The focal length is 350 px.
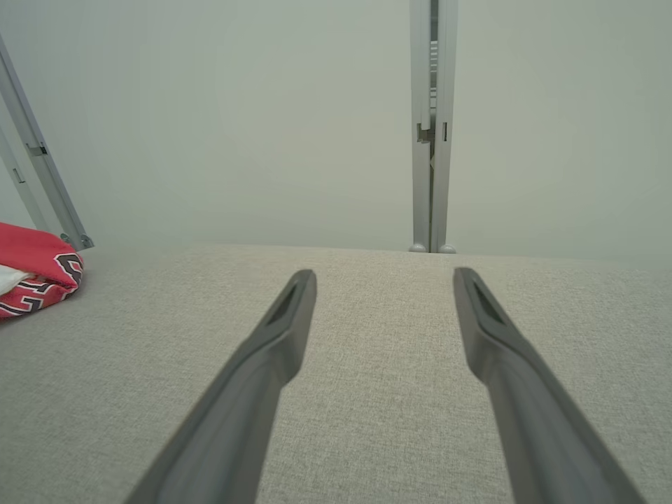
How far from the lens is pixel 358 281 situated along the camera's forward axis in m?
0.411

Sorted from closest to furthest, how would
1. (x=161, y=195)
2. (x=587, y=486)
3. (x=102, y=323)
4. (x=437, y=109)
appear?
(x=587, y=486), (x=102, y=323), (x=437, y=109), (x=161, y=195)

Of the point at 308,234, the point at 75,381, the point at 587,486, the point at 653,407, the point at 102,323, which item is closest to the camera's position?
the point at 587,486

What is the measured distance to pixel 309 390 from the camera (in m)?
0.274

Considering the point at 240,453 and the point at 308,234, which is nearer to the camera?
the point at 240,453

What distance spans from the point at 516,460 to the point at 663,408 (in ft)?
0.856

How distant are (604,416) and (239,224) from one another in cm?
82.3

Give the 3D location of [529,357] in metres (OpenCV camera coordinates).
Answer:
(0.042, 0.023, 0.071)

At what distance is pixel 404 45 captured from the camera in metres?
0.610

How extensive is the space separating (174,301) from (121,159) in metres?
0.680

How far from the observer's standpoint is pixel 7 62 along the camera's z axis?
870 millimetres

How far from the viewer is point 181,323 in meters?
0.376

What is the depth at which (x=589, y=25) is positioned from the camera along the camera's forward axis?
1.647 feet

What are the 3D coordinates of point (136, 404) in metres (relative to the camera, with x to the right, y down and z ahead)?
(-0.157, 0.121, 0.287)

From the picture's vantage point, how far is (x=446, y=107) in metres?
0.630

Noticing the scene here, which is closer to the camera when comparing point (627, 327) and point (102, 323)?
point (627, 327)

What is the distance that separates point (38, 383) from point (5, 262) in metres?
0.194

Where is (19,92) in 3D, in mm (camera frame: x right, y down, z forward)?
(-790, -398, 905)

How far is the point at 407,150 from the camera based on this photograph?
2.265 ft

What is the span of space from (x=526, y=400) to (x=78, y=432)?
328 millimetres

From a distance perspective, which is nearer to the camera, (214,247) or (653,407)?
(653,407)

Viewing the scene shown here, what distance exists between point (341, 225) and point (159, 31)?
55.2 centimetres

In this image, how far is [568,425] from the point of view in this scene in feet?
0.187
